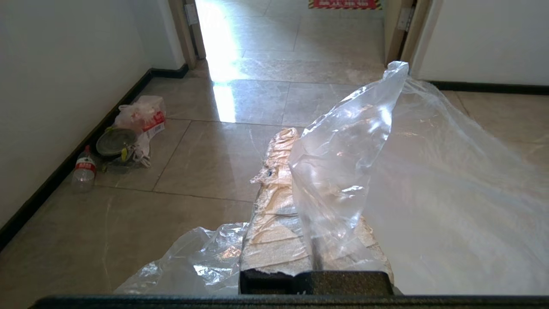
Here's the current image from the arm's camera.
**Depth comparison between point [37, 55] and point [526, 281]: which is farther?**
point [37, 55]

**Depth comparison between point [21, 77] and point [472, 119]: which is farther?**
point [472, 119]

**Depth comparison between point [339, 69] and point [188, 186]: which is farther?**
point [339, 69]

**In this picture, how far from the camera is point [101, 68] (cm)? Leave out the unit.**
117.5

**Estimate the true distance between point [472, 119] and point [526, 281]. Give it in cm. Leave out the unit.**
71.5

